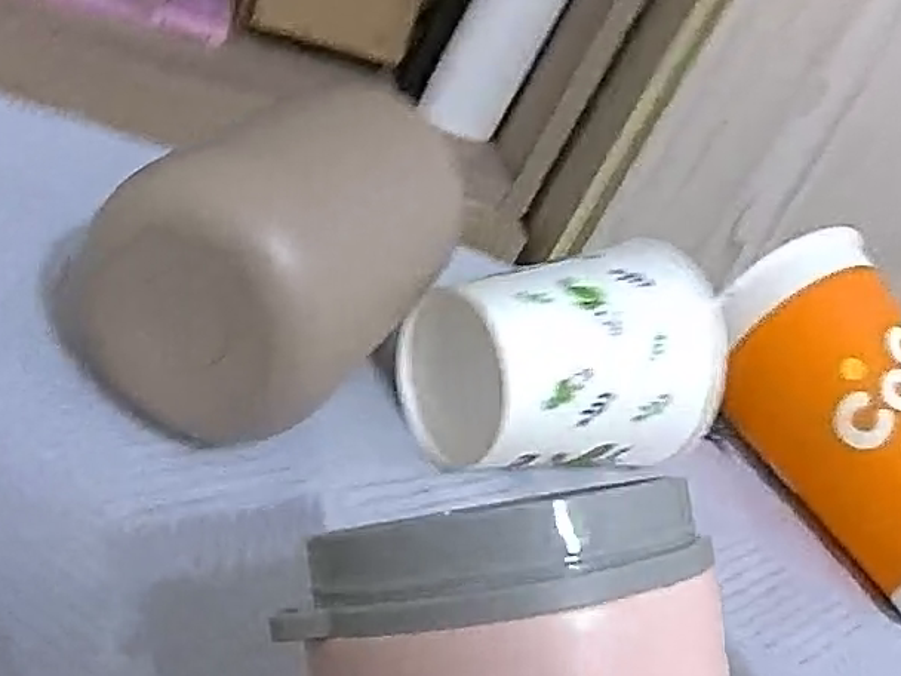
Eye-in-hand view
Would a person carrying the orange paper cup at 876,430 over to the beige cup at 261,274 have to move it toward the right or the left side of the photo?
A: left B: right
A: left
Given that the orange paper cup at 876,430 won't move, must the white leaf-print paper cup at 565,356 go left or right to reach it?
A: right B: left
A: right
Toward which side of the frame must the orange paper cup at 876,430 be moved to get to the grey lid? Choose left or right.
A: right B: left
B: left
